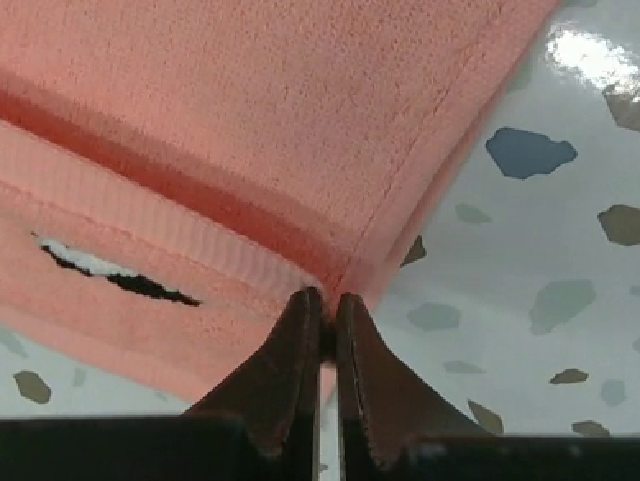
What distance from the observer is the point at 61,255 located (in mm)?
185

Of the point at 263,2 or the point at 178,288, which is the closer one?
the point at 263,2

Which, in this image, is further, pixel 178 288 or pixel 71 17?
pixel 178 288

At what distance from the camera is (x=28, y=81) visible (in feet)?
0.497

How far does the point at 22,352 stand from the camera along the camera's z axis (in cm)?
22.9

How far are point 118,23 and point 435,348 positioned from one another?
4.63 inches

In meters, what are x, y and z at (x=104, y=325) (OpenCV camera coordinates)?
(-0.067, 0.026, 0.202)

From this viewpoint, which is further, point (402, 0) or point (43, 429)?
point (402, 0)

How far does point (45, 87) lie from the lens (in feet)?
0.496

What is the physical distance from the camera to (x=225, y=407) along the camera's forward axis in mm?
83

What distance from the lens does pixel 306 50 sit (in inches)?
5.24

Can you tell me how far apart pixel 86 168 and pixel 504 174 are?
0.099 m

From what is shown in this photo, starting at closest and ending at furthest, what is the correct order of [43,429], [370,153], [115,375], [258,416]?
[43,429] < [258,416] < [370,153] < [115,375]

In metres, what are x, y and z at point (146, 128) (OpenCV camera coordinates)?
(-0.041, -0.026, 0.152)

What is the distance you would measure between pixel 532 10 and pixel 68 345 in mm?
173

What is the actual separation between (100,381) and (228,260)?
0.102m

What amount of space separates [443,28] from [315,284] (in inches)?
2.62

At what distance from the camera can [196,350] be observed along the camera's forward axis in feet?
0.651

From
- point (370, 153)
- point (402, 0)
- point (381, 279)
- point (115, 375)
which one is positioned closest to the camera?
point (402, 0)

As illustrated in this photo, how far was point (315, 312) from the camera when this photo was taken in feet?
0.427

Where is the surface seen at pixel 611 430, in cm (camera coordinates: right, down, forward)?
(1.5, 1.0, 3.3)

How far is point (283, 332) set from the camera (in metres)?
0.116

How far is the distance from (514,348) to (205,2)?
11.9 centimetres
